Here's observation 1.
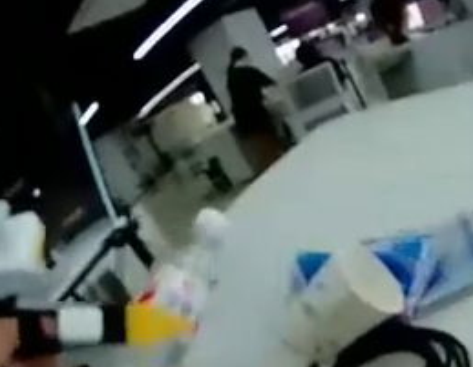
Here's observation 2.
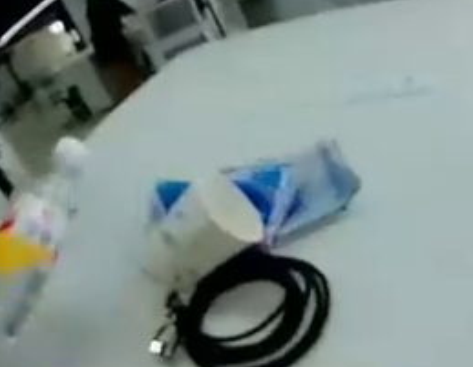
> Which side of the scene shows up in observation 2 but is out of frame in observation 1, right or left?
right
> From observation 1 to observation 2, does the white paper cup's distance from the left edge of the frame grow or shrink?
shrink
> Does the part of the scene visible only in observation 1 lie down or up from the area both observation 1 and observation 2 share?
up
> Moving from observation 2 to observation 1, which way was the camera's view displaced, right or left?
left
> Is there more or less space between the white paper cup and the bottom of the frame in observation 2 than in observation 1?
more
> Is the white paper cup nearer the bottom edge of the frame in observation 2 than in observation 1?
no
